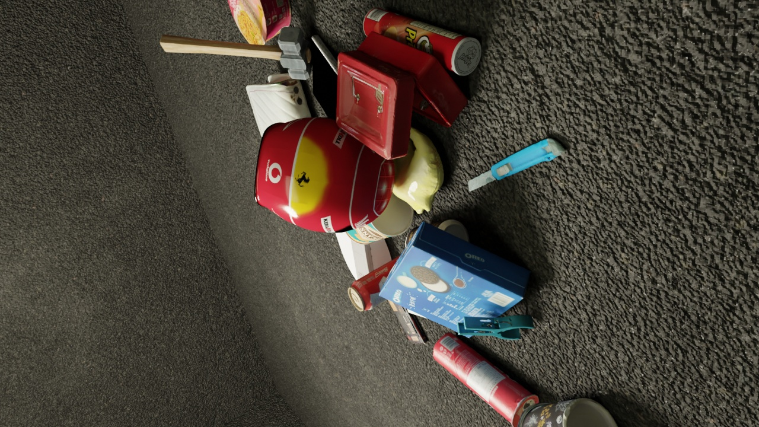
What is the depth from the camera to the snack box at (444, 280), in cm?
95.8
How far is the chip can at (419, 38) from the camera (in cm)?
81.4
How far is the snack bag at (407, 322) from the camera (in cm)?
133.5
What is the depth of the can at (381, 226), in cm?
113.1
